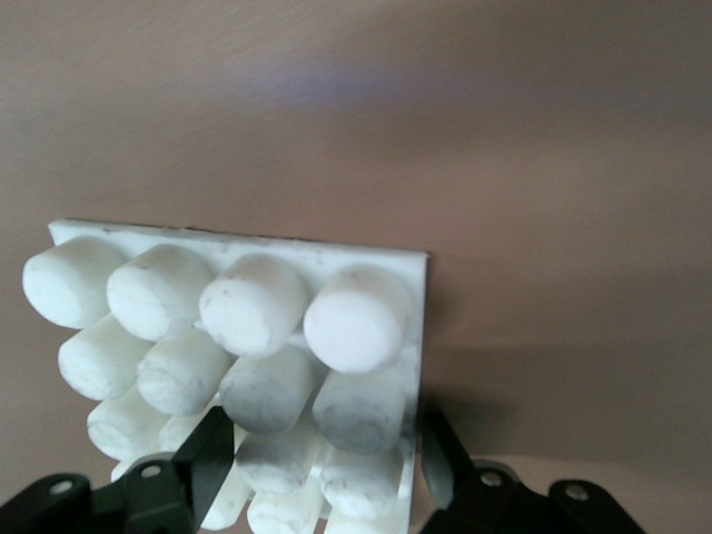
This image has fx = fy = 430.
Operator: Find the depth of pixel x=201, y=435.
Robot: About 0.131 m
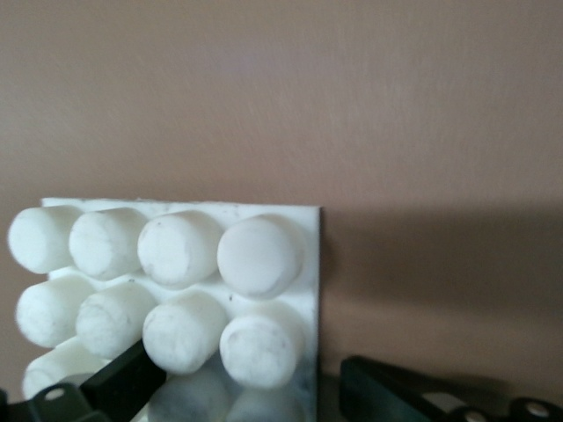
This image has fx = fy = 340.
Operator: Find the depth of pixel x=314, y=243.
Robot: About 0.129 m
